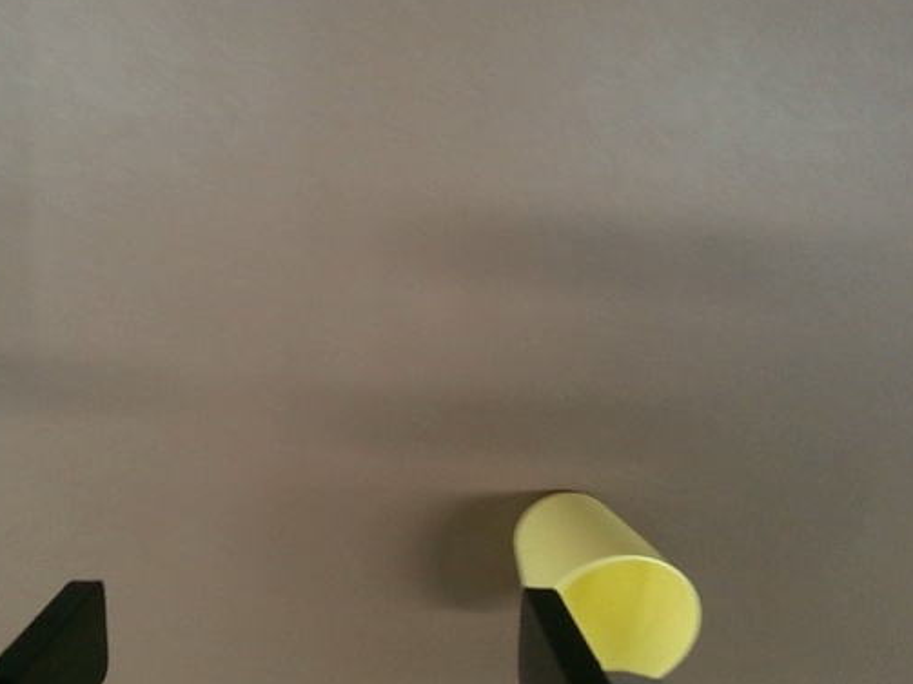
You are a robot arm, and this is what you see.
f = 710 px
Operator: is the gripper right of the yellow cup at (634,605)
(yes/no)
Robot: No
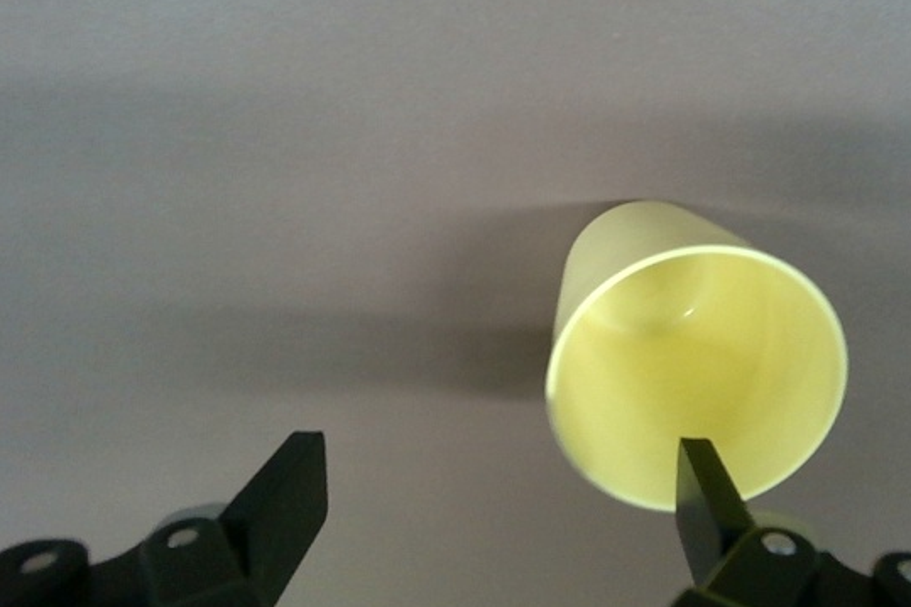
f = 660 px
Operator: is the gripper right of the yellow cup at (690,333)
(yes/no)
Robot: No
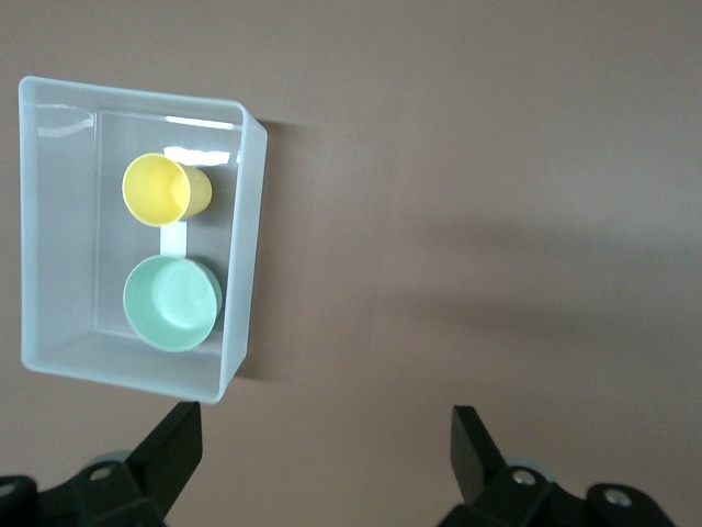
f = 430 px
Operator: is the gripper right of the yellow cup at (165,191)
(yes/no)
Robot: Yes
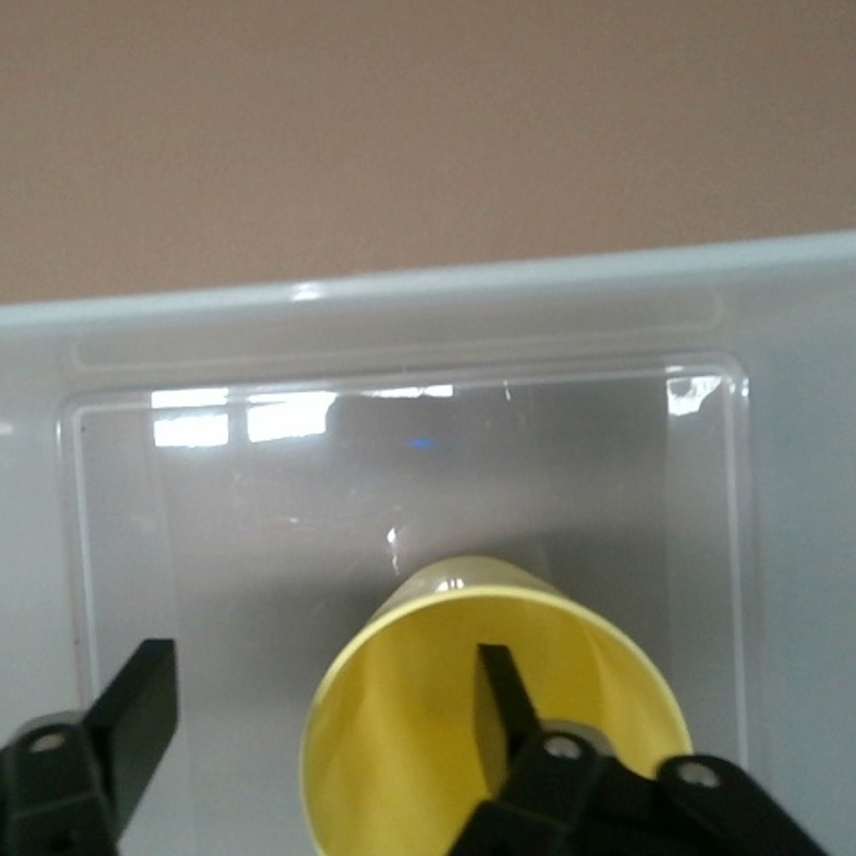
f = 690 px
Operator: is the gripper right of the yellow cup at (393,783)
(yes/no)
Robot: No
